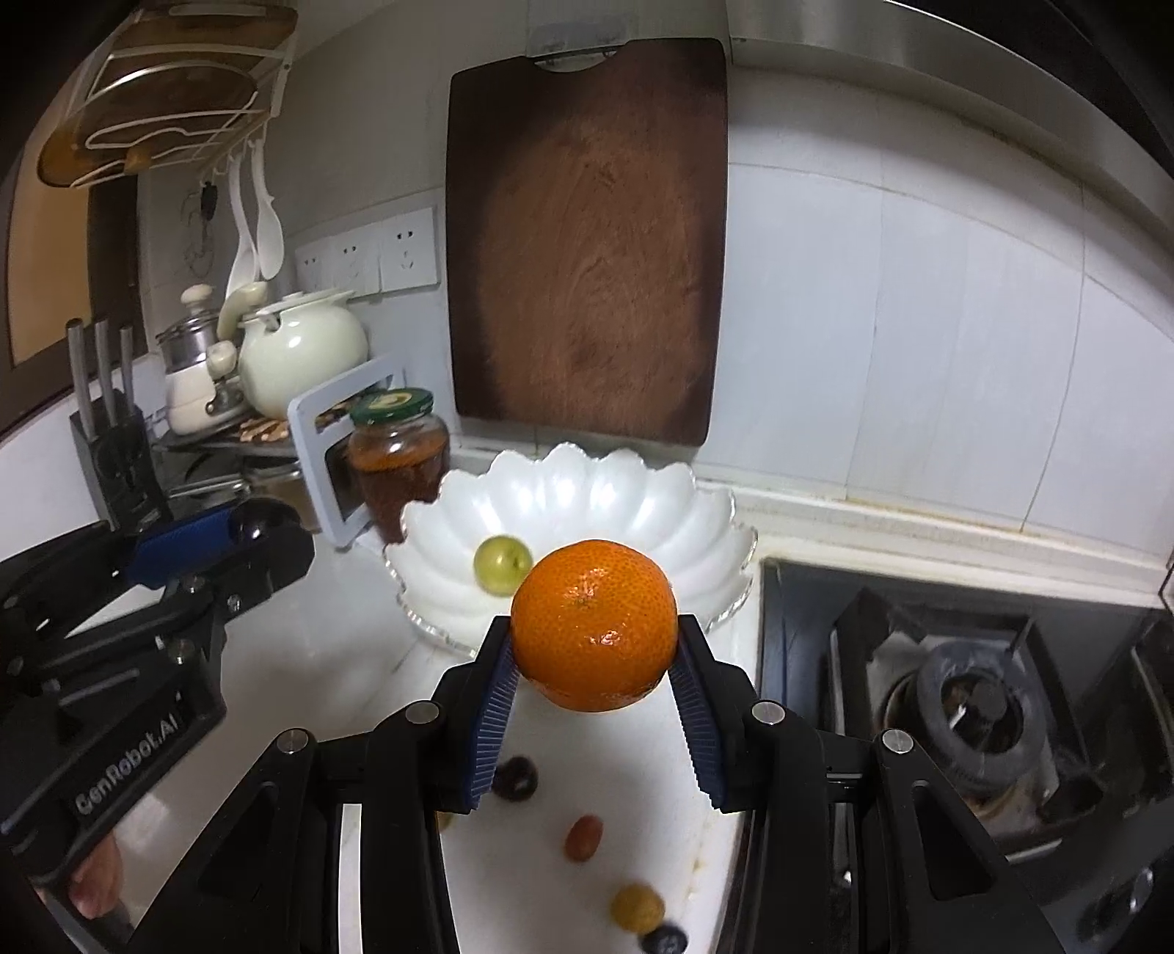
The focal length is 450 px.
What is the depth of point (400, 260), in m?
0.422
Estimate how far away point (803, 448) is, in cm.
40.8
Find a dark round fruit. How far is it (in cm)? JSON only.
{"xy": [515, 780], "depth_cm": 21.3}
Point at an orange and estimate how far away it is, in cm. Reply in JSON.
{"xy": [593, 617], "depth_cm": 10.0}
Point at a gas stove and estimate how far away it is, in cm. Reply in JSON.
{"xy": [947, 680], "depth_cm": 21.7}
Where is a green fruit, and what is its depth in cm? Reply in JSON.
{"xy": [503, 561], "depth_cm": 34.1}
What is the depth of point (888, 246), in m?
0.284
